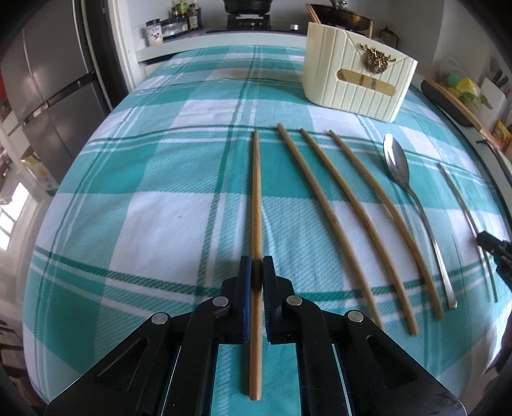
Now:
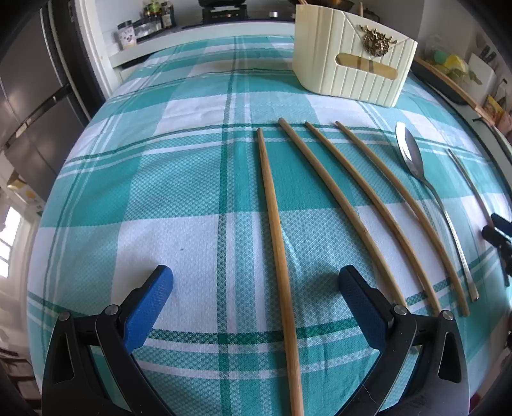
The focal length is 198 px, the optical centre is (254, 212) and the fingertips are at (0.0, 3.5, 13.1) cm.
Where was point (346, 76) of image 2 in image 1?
[345, 90]
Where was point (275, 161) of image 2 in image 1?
[268, 158]
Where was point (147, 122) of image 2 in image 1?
[165, 116]
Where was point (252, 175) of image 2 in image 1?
[246, 167]
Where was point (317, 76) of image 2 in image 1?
[319, 89]
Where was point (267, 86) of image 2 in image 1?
[274, 96]
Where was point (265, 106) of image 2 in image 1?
[269, 113]
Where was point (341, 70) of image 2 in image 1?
[342, 85]
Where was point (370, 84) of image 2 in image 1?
[369, 99]
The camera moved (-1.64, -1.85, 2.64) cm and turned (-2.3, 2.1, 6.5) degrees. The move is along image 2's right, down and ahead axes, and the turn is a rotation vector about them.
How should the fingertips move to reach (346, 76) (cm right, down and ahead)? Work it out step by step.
In image 1: (345, 90)
Lens distortion: too large to triangulate
Depth by eye ≈ 18.3 cm
Right of the camera ≈ 11.4 cm
Down from the camera ≈ -16.8 cm
Offset = (right, down, depth) − fingertips = (11.4, -16.8, 18.3) − (0.0, 3.5, 13.1) = (11.4, -20.3, 5.2) cm
Is that point where the fingertips would close? no
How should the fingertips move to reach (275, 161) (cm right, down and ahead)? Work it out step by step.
In image 1: (268, 158)
Lens distortion: small
Without the rotation = (268, 158) rotated by (2.3, -2.1, -6.5) degrees = (254, 149)
Parallax in x = 254 − 275 = -21 px
Pixels from centre = 254 − 254 = 0 px
Depth = (focal length × move right − pixels from centre × move ahead) ÷ parallax = (198 × (-1.64) − 0 × 2.64) ÷ (-21) = (-324.72 − 0) ÷ (-21) = -324.72 ÷ (-21) = 15.5 cm
Right of the camera = (x − centre x) × depth ÷ focal length = (275 − 254) × 15.5 ÷ 198 = 1.6 cm
Down from the camera = (y − centre y) × depth ÷ focal length = (161 − 212) × 15.5 ÷ 198 = -4.0 cm
Offset = (right, down, depth) − fingertips = (1.6, -4.0, 15.5) − (0.0, 3.5, 13.1) = (1.6, -7.5, 2.4) cm
Is that point where the fingertips would close? no
